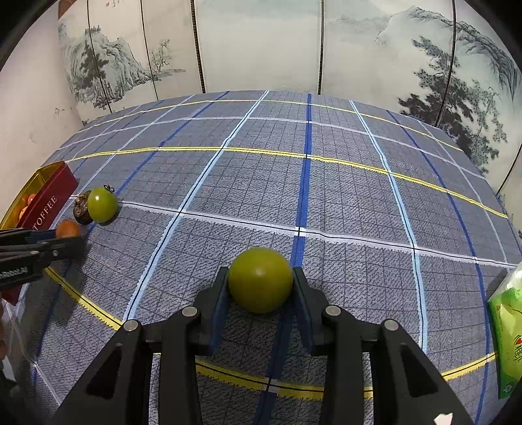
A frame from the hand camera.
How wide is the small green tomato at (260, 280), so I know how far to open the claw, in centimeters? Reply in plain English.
Edge to edge, the small green tomato at (260, 280) spans 3.4 centimeters.
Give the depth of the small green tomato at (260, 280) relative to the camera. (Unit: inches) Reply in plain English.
Along the camera's viewing axis, the small green tomato at (260, 280) is 3.7 inches out.
